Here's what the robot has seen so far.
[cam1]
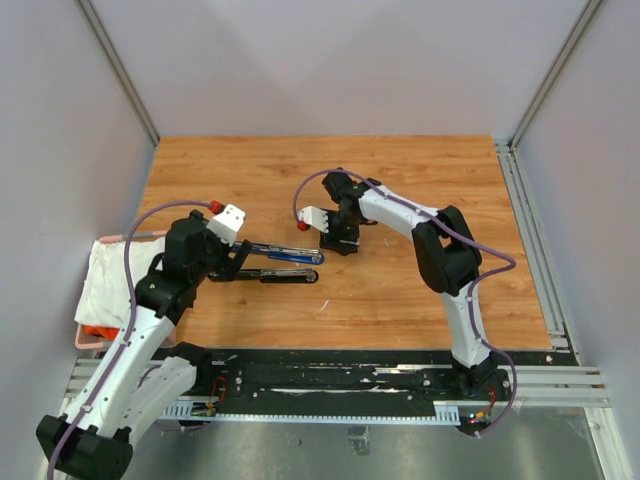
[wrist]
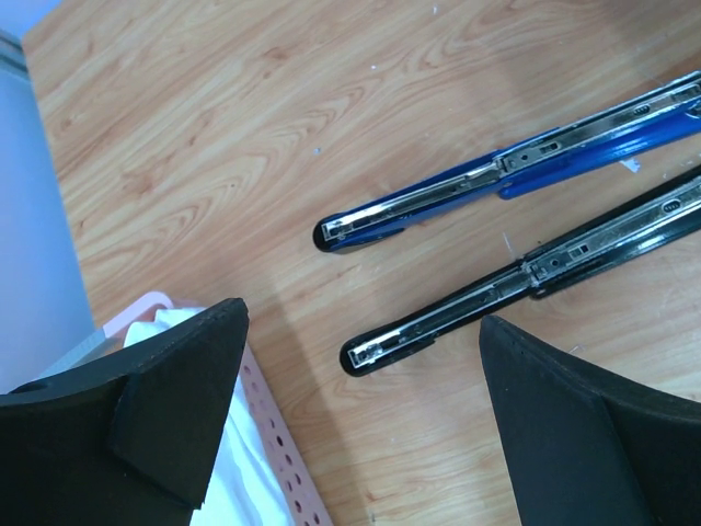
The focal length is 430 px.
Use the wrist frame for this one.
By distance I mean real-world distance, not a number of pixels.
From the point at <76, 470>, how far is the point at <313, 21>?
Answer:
40.1 centimeters
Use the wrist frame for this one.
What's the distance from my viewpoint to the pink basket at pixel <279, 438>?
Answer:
32.6 centimeters
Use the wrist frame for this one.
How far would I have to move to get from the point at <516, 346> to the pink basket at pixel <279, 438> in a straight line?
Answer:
25.6 centimeters
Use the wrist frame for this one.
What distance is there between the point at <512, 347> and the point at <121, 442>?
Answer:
9.7 centimeters
